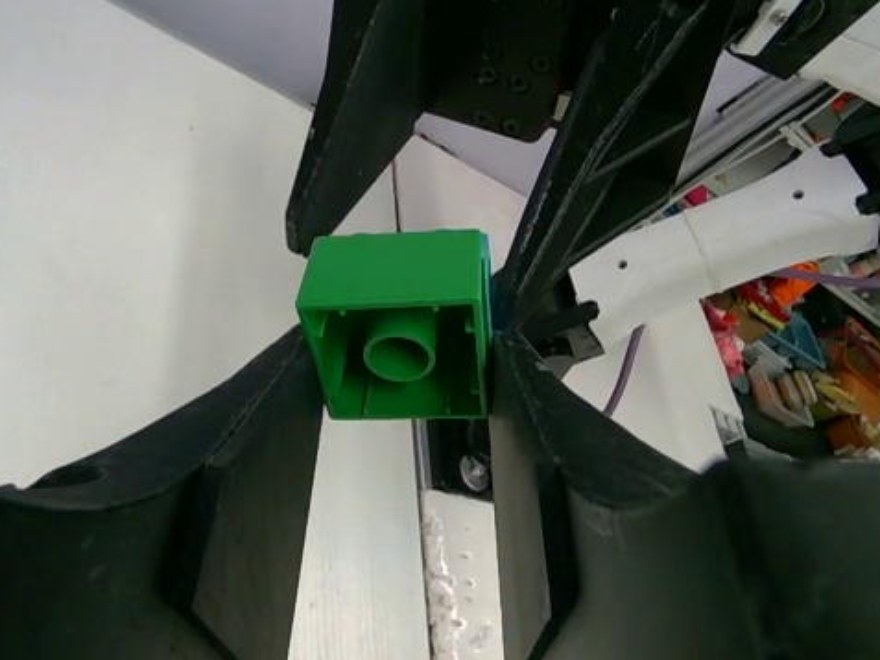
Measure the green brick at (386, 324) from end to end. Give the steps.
Real span ≈ 3.2 cm
Endpoints: (301, 324), (489, 324)
Apparent span = 489 - 301 = 188 px
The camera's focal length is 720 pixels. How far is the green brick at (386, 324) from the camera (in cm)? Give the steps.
Distance = focal length × real span / apparent span = 720 × 3.2 / 188 = 12.3 cm
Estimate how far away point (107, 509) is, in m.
0.053
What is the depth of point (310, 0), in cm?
64.9
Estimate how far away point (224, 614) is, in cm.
8.0
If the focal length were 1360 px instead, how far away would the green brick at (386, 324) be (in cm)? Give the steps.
Distance = focal length × real span / apparent span = 1360 × 3.2 / 188 = 23.1 cm
